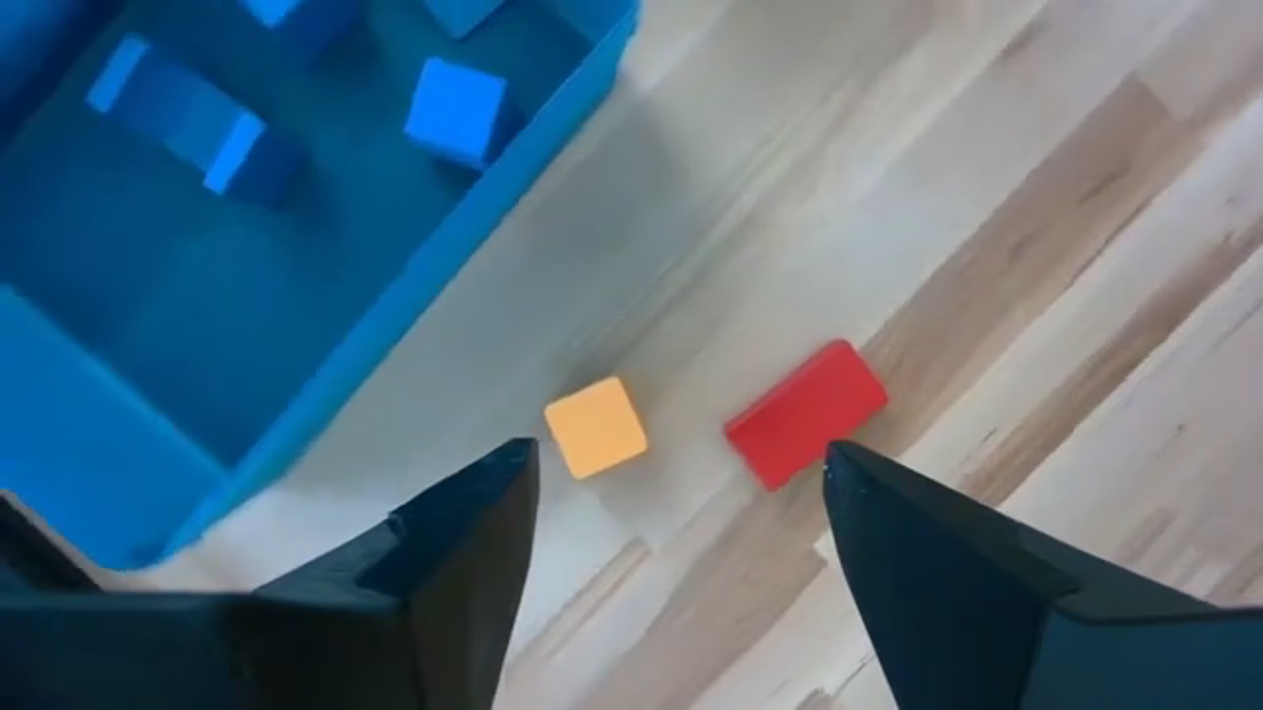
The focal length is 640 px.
### Dragging a cursor across the photo from the left edge to the right edge, which would it pass first, the red bar or the orange cube at [594, 426]?
the orange cube

### After swapping the orange cube at [594, 426] with the red bar, is the red bar on the right or left side of the orange cube at [594, 426], as seen by the camera?
left

